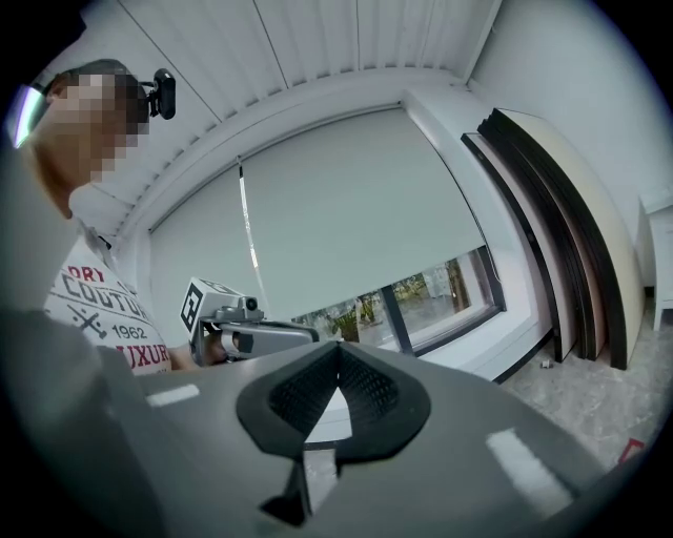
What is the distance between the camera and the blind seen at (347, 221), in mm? 1104mm
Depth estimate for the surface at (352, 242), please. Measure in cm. 108.6cm
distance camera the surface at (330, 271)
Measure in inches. 42.5in
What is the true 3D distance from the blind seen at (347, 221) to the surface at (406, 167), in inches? 26.7in
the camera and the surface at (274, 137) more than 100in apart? No
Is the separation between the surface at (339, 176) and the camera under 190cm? Yes
